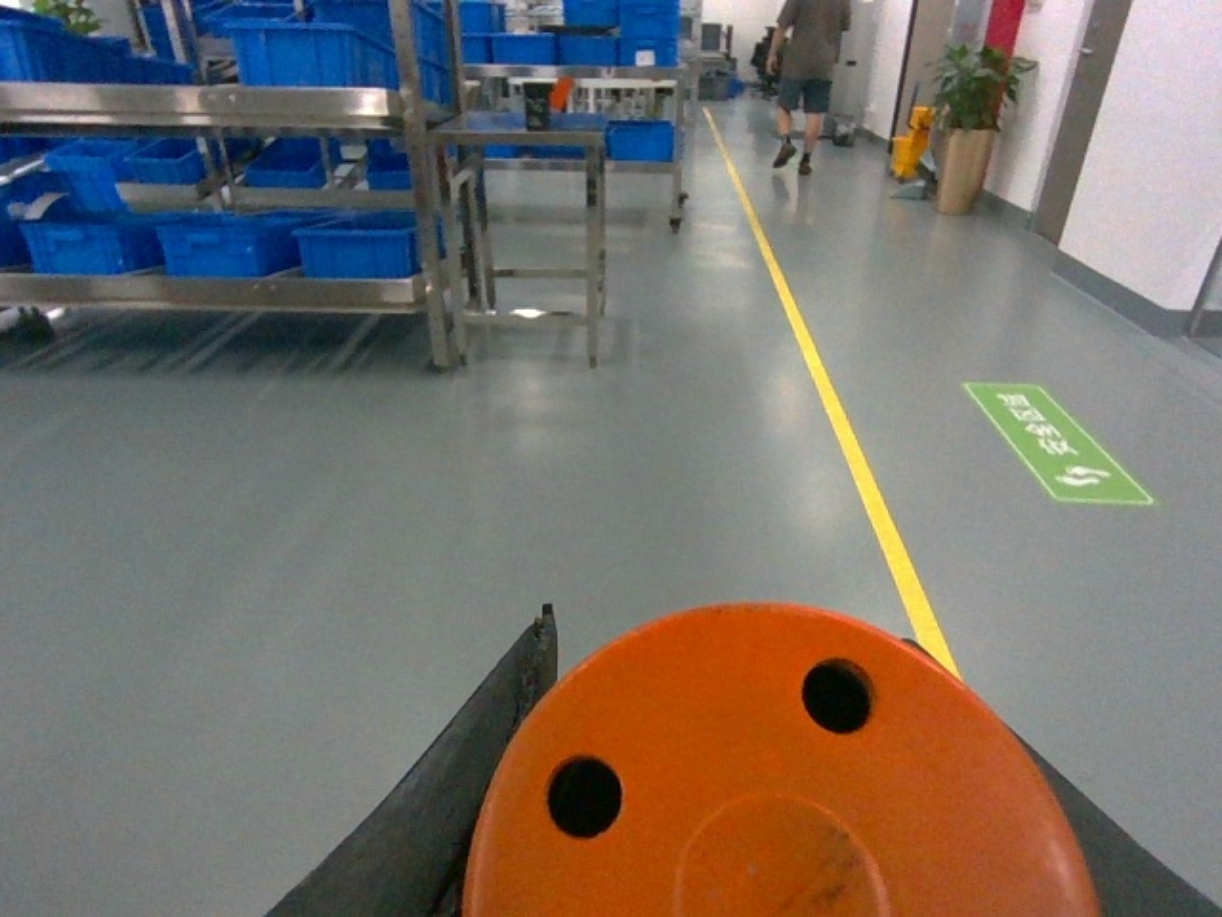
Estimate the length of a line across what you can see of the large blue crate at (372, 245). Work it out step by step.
True size ~ 35.7 cm
Endpoints: (300, 245), (417, 245)
Size in pixels = 417 - 300 = 117 px
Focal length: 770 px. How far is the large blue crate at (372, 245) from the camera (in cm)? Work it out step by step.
Depth = focal length * true size / size in pixels = 770 * 35.7 / 117 = 234.9 cm
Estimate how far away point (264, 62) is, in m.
2.12
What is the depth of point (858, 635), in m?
0.07
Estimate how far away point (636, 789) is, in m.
0.07
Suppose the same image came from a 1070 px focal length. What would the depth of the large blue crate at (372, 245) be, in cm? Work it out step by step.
Depth = focal length * true size / size in pixels = 1070 * 35.7 / 117 = 326.5 cm
